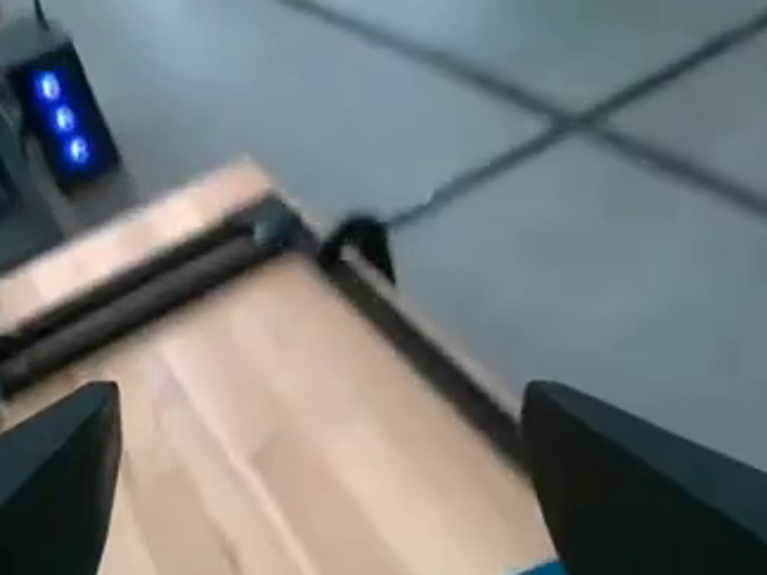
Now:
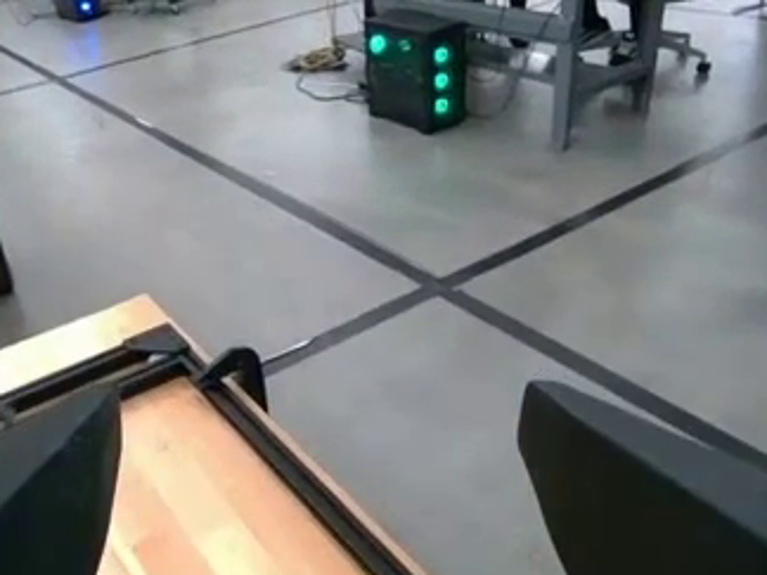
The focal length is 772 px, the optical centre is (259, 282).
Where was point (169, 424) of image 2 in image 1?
[282, 307]
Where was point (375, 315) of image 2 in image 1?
[507, 160]
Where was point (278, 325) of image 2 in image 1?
[398, 178]
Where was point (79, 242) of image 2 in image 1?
[182, 107]
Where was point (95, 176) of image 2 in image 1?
[193, 35]
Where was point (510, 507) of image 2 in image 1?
[668, 363]
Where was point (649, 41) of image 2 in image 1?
out of view
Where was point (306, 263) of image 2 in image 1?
[425, 109]
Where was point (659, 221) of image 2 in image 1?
out of view
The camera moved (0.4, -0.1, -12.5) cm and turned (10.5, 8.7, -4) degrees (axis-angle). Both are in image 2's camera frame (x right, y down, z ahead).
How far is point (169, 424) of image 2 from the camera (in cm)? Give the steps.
In image 1: (282, 307)
Lens distortion: small
With the camera's turn undone = (282, 307) rotated by (-10.5, -8.7, 4) degrees = (156, 449)
Parallax in y = 449 - 424 = 25 px
Pixels from centre = 449 - 282 = 167 px
Depth = (focal length * move down - pixels from centre * move ahead) / parallax = (772 * (-0.1) - 167 * (-12.5)) / 25 = (-77.2 - (-2087.5)) / 25 = 2010.3 / 25 = 80.4 cm
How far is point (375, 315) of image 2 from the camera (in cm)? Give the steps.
In image 1: (507, 160)
Lens distortion: small
With the camera's turn undone = (507, 160) rotated by (-10.5, -8.7, 4) degrees = (383, 317)
Parallax in x = 383 - 375 = 8 px, too small to triangulate
Depth by eye ≈ 242.0 cm
